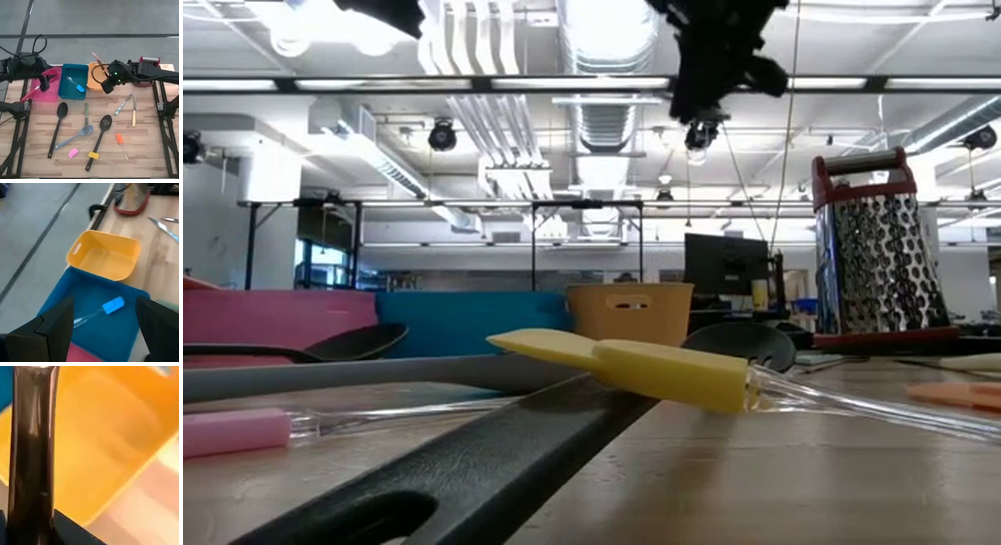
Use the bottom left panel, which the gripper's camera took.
Quick check: how far is point column 119, row 476 from the orange bin at pixel column 119, row 415?
A) 29.6 cm B) 14.9 cm C) 7.5 cm D) 58.8 cm
C) 7.5 cm
Distance of point column 76, row 473 from camera < 88 cm?
A) Yes B) No
A) Yes
How much more distant from the viewpoint is the orange bin at pixel column 119, row 415 than point column 31, row 397?
A) 31.9 cm B) 15.8 cm C) 64.6 cm
A) 31.9 cm
